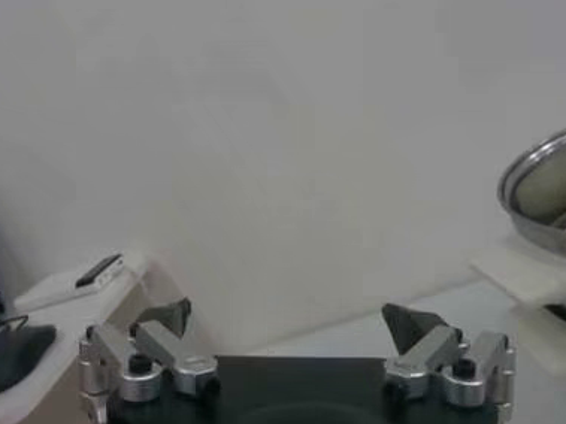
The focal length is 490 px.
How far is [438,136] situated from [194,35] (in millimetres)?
357

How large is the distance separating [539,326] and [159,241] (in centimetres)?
54.5

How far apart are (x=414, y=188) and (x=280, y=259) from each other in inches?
8.66

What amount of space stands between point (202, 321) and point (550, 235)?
1.893 feet

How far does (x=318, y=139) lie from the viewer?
0.680 m

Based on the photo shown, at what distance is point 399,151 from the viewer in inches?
26.46

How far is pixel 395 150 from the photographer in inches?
26.47

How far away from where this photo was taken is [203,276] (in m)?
0.764

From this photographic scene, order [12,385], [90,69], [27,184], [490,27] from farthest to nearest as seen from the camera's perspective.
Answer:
[27,184]
[90,69]
[490,27]
[12,385]

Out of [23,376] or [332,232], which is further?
[332,232]

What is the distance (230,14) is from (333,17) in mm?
137

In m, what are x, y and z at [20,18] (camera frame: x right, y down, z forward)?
(-0.378, -0.277, 0.679)

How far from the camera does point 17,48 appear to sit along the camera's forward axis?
692 mm

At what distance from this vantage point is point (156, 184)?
2.391 ft

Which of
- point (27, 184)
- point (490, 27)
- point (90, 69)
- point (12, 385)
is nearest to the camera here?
point (12, 385)

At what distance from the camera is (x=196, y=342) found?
799mm

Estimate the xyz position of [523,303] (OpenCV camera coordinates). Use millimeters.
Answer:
(149, 57, 310)

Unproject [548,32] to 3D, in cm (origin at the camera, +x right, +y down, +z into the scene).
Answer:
(32.7, -22.2, 60.1)

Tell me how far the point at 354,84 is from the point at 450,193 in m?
0.199

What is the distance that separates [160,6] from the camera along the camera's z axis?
651 mm

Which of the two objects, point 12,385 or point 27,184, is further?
point 27,184

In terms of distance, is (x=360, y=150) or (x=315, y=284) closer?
(x=360, y=150)

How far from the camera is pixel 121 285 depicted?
0.679 meters
